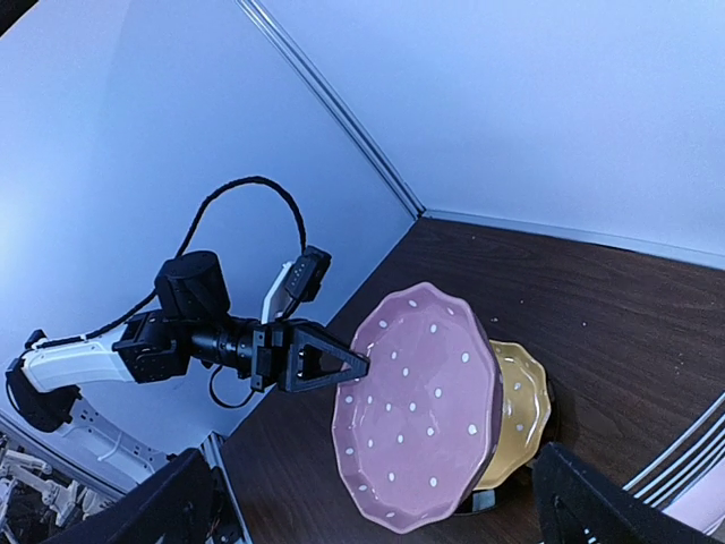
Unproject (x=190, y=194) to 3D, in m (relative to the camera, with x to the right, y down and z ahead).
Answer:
(-0.344, -0.146, 0.683)

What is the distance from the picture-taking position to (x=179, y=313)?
36.8 cm

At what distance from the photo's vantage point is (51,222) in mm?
549

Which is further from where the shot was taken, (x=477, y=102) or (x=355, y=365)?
(x=477, y=102)

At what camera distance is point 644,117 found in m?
0.33

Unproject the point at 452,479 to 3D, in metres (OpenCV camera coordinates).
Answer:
(0.057, 0.143, 0.230)

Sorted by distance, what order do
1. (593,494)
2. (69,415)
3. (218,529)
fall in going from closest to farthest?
(593,494) → (69,415) → (218,529)

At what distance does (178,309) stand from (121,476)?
0.67 metres

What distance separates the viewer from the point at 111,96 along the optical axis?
562 millimetres

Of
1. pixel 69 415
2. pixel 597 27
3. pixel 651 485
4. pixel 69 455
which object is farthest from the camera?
pixel 69 455

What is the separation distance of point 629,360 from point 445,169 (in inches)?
19.38

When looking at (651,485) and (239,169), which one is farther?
(239,169)

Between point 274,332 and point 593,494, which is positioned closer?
point 593,494

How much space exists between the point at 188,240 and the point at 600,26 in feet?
2.34

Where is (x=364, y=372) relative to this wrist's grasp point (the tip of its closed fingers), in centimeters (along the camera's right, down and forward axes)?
(-0.5, 4.2, 26.2)

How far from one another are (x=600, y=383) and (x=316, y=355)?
1.057 feet

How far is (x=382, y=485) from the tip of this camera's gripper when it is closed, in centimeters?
23.7

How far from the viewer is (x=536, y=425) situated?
0.36 m

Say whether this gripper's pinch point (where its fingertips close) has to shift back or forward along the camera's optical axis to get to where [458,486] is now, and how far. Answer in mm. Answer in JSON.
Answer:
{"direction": "forward", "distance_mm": 127}

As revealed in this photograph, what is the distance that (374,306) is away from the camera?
0.76 metres

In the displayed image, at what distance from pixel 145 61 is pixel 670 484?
3.265 ft

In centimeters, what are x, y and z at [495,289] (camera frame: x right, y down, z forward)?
(20.2, 3.2, 58.8)

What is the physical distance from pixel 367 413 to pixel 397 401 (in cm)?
4.3

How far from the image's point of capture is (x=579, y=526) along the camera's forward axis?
71 mm

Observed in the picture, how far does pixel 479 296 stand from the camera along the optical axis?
1.966 feet

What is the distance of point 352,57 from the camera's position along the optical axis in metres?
0.63

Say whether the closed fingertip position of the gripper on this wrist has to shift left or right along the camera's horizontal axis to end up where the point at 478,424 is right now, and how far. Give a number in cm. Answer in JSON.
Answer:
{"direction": "right", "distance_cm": 7.0}
